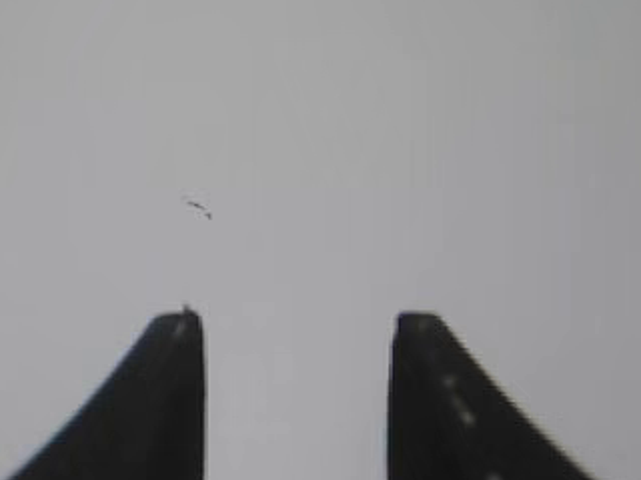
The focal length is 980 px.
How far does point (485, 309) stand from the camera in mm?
355

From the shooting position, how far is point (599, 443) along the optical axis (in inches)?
13.05

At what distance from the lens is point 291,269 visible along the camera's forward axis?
356mm

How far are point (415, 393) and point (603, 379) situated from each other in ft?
0.852

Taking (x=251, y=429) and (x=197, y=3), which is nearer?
(x=251, y=429)

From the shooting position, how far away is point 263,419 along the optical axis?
32.6 cm

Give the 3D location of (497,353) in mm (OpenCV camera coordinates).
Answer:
(60, 38, 346)

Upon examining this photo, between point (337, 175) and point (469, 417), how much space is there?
29.0 centimetres

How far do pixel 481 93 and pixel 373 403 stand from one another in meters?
0.148

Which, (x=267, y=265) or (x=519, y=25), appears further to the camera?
(x=519, y=25)

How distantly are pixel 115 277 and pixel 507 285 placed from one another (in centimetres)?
14.0

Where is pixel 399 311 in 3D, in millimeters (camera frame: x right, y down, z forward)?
(28, 25, 351)

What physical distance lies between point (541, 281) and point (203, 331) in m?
0.123

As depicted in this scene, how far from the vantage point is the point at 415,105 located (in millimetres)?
404

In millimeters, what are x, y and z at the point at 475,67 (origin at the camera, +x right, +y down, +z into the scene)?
(67, -74, 419)

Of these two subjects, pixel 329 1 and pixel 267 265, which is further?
pixel 329 1

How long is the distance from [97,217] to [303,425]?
108 millimetres

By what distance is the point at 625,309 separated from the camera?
1.180 feet

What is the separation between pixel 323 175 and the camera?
38.0cm

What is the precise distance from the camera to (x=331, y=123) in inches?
15.56

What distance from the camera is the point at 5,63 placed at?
1.306ft
